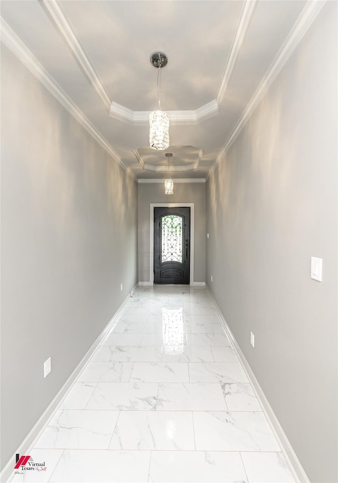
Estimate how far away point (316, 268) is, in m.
1.344
